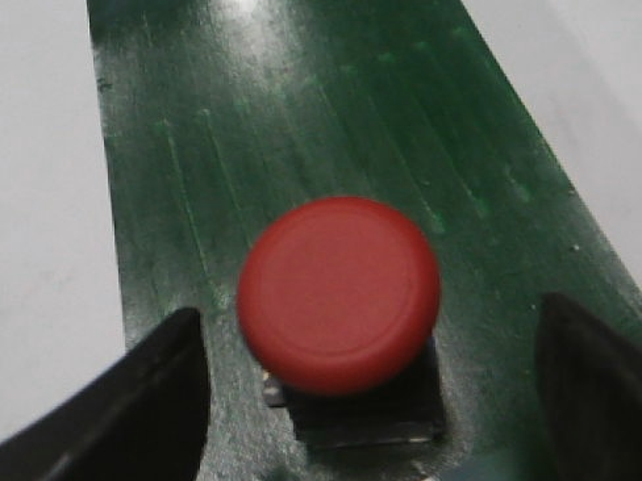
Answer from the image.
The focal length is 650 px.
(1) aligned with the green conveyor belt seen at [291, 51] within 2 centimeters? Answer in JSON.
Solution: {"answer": false}
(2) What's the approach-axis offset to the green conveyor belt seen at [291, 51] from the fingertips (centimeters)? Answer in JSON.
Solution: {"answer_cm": 15.6}
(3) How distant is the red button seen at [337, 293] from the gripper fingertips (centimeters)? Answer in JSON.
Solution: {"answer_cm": 1.6}
